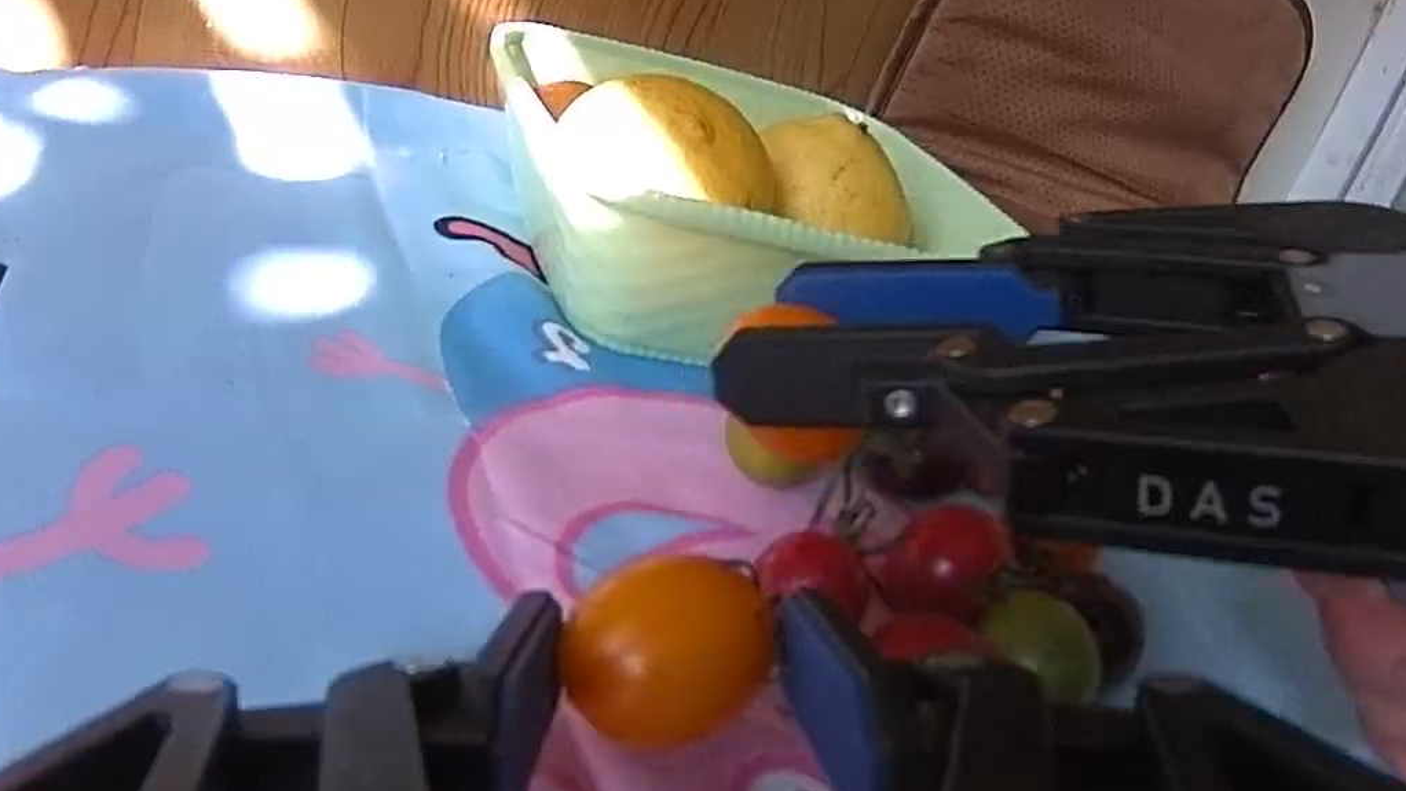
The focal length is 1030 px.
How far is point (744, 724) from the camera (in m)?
0.188
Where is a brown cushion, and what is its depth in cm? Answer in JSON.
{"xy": [1094, 50], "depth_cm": 56.1}
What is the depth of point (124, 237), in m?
0.246
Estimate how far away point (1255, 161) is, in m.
0.743
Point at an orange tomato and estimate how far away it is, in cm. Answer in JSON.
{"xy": [666, 645], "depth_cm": 14.3}
